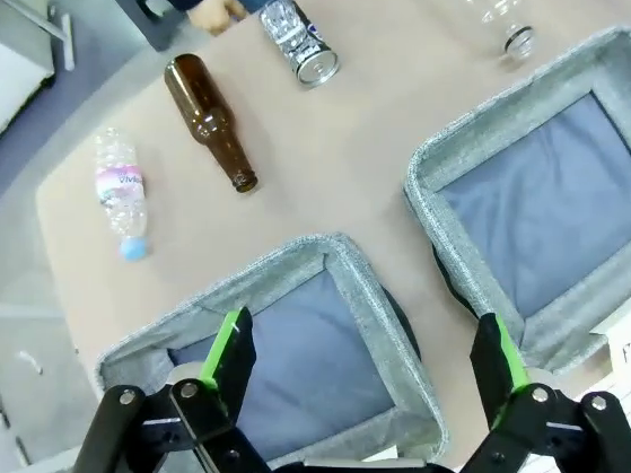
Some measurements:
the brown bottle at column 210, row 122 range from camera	43 centimeters.
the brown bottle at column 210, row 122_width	5 centimeters.
